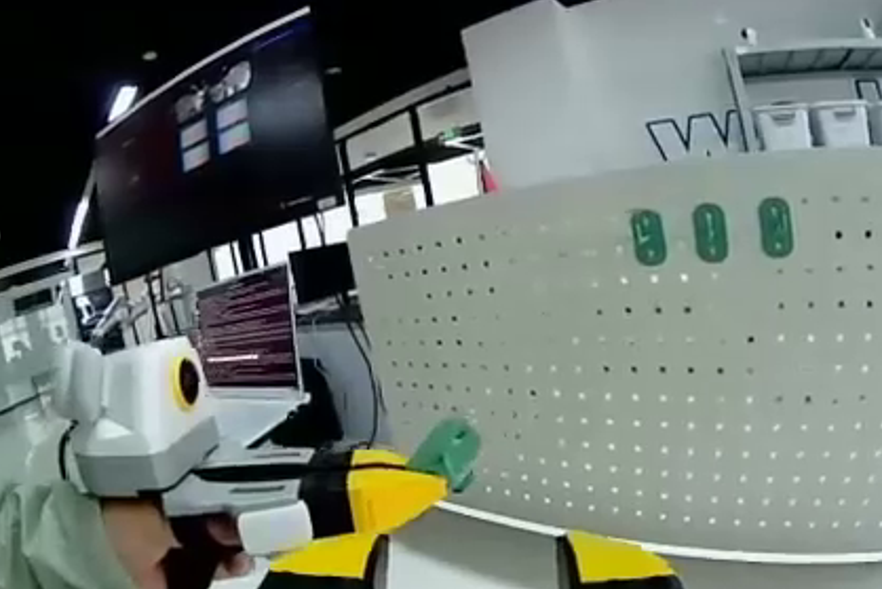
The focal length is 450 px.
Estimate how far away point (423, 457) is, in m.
0.205
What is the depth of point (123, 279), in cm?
73.9
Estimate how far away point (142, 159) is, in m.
0.659
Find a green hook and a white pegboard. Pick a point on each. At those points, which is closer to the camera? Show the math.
Green hook: pixel (444, 448), depth ~ 20.3 cm
White pegboard: pixel (756, 378), depth ~ 30.0 cm
Comparison: 20.3 < 30.0
Closer: green hook
